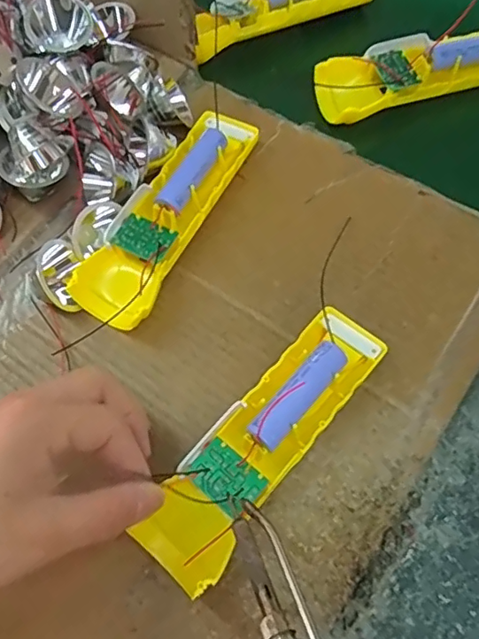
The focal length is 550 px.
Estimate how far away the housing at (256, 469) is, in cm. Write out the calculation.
Edge pixels: (348, 317), (163, 568)
Physical span ≈ 15.8 cm
Span in the image = √((348 − 163)² + (568 − 317)²) = 312 px
Distance from the camera = focal length × physical span / span in the image = 550 × 15.8 / 312 = 27.9 cm
